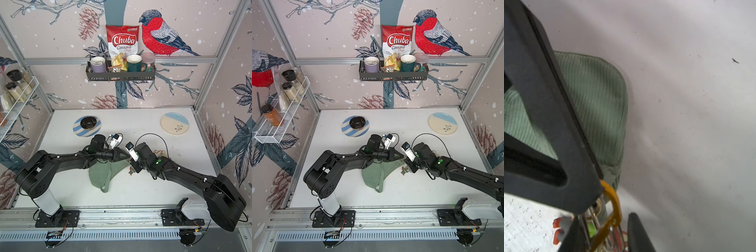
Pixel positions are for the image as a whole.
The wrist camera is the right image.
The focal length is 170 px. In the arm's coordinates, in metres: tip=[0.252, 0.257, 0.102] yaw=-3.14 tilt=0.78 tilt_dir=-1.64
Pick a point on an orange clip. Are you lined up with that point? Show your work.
Orange clip: pixel (612, 197)
Going straight down, the gripper lands at: (606, 222)
Error right in the picture: about 0.001 m
Error up in the picture: about 0.013 m
Picture right, in the arm's axes = (cos(yaw), sin(yaw)) = (cos(-3.14), sin(-3.14)) = (-1.000, -0.002)
Picture up, in the arm's axes = (-sin(yaw), cos(yaw)) = (0.002, -1.000)
Move = error right * picture right + error up * picture up = 0.001 * (-1.000, -0.002) + 0.013 * (0.002, -1.000) = (-0.001, -0.013) m
Goal = tip + move = (0.252, 0.257) + (-0.001, -0.013) = (0.251, 0.244) m
Length of the move = sqrt((-0.001)^2 + (-0.013)^2) = 0.013 m
Lined up (within 0.02 m)? 0.013 < 0.02, so yes
